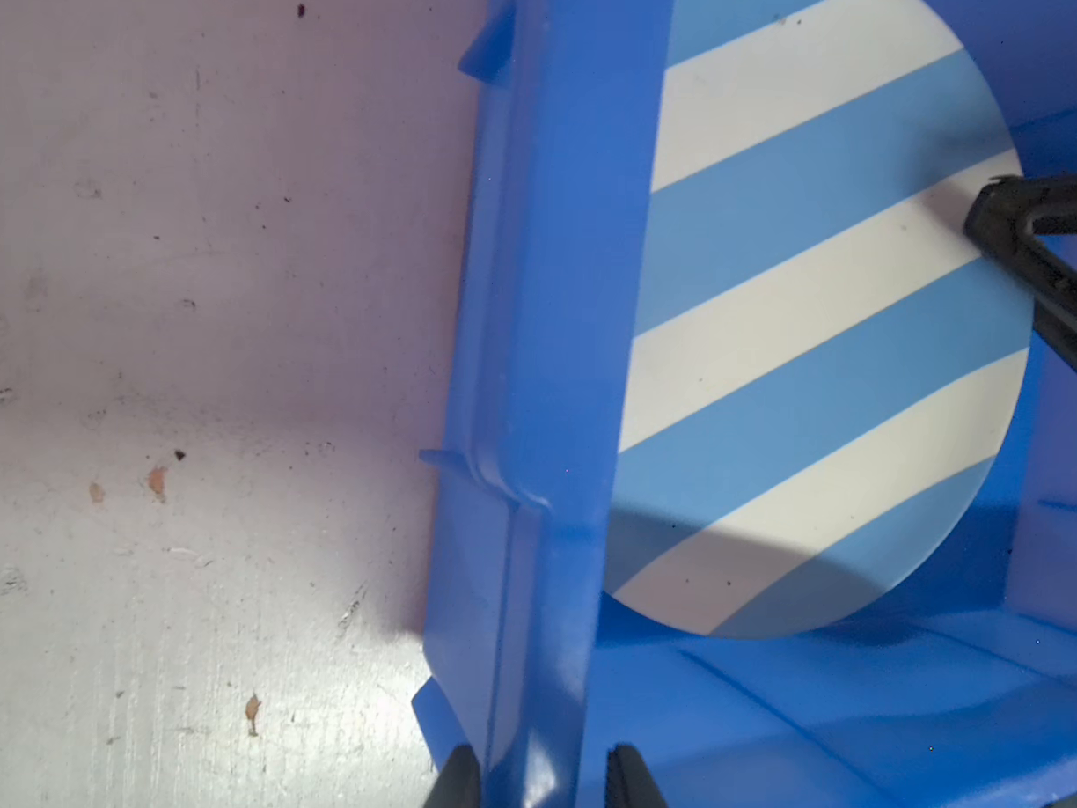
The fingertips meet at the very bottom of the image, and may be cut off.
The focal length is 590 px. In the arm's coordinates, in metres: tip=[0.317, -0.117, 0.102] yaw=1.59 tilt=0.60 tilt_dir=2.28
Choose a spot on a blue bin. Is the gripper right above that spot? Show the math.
Blue bin: pixel (1065, 648)
Where the gripper would land: (538, 788)
Gap right in the image ~ 0.295 m
Gap up in the image ~ -0.056 m, ignoring height (the point only appears above the landing spot because of the viewpoint)
Image right, in the arm's axes = (cos(yaw), sin(yaw)) = (cos(1.59), sin(1.59)) = (-0.019, 1.000)
Image up, in the arm's axes = (-sin(yaw), cos(yaw)) = (-1.000, -0.019)
Move = gap right * image right + gap up * image up = 0.295 * (-0.019, 1.000) + (-0.056) * (-1.000, -0.019) = (0.050, 0.296) m
Target = tip + move = (0.317, -0.117) + (0.050, 0.296) = (0.367, 0.179) m
Distance to move = sqrt(0.050**2 + 0.296**2) = 0.300 m
Lined up (within 0.02 m)? 0.300 >= 0.02, so no
